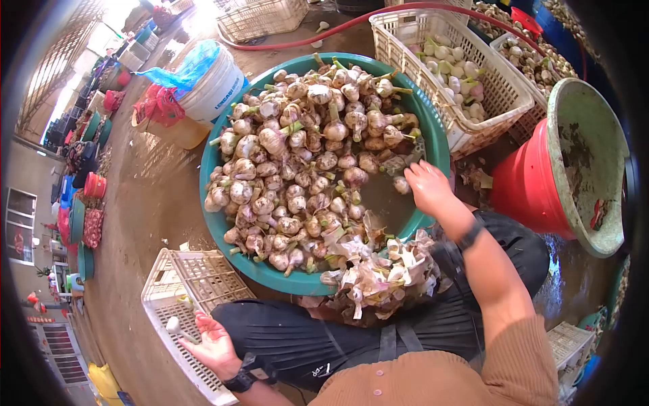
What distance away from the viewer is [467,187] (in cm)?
61.3

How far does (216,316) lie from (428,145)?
68.0 cm

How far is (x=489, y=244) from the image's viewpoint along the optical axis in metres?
0.247

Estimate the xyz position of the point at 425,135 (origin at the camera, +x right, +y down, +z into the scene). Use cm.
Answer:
(29.1, -19.6, 50.5)

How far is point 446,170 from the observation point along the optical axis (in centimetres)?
44.1

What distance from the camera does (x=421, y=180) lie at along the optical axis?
37.8cm

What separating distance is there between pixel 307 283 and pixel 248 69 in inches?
44.67

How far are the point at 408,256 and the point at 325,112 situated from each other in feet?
1.358

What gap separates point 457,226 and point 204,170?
2.351ft

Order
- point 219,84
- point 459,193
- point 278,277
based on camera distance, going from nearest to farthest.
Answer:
point 278,277, point 219,84, point 459,193

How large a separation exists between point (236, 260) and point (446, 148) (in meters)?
0.639

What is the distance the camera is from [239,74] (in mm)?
631

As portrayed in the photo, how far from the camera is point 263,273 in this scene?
50.4 cm

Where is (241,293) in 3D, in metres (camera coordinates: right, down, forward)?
(-0.294, 0.327, 0.682)

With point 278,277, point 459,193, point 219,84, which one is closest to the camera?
point 278,277

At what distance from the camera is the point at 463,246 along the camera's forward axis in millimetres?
275

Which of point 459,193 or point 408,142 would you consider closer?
point 408,142

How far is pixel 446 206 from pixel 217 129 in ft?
2.334

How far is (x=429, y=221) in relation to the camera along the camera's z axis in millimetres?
437

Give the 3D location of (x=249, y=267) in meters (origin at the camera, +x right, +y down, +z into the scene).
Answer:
(-0.191, 0.165, 0.517)

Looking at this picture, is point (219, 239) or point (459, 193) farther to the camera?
point (459, 193)

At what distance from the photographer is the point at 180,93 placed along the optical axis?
1.507 feet

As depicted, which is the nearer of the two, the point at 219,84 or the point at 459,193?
the point at 219,84
